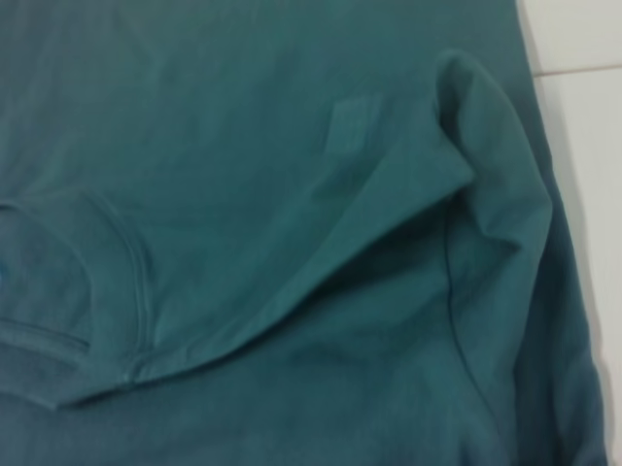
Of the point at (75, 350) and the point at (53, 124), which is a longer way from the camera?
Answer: the point at (53, 124)
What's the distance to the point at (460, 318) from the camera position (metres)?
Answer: 0.224 m
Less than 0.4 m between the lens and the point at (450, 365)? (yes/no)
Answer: yes
